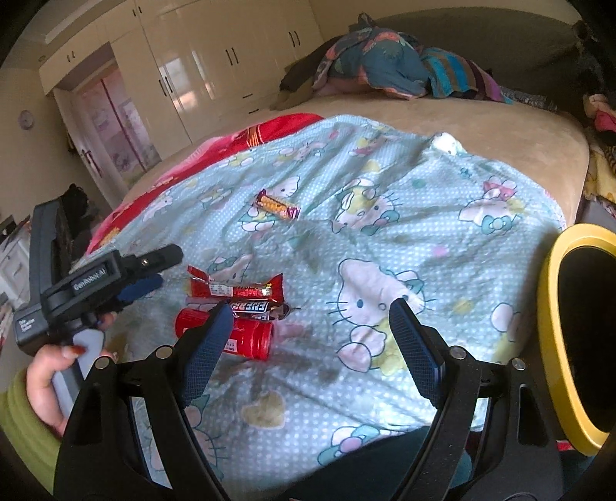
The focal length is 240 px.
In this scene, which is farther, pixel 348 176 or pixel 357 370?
pixel 348 176

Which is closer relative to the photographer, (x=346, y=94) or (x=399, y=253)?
(x=399, y=253)

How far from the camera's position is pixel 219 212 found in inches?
14.10

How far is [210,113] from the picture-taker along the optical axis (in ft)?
7.160

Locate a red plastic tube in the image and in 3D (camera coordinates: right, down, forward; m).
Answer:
(246, 336), at (-0.049, 0.073, 0.175)

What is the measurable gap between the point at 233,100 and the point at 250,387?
281.0 centimetres

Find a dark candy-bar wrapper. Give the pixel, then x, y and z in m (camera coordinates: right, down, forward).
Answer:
(256,308), at (-0.043, 0.053, 0.191)

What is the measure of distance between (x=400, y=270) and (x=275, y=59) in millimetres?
2934

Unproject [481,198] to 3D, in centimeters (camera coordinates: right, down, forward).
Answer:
(21.9, -5.9, 23.6)

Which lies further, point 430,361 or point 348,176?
point 348,176

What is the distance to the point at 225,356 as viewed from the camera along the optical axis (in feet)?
0.616

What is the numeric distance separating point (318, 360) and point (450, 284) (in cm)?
13.2

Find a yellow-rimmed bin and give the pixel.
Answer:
(570, 347)

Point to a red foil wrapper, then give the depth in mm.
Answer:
(235,289), 212 mm

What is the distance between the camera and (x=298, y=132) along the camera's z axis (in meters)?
0.558

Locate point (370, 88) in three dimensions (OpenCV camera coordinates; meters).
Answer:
(0.337, -0.848, 1.052)

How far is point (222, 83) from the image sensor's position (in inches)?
80.65

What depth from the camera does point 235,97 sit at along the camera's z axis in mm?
2206

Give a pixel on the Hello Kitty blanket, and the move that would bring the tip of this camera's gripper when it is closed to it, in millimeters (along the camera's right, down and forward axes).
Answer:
(385,231), offset (86, -52, 128)

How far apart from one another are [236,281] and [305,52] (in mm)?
3079

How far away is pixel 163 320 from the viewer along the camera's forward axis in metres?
0.237

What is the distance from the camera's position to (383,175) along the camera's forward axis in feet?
1.080
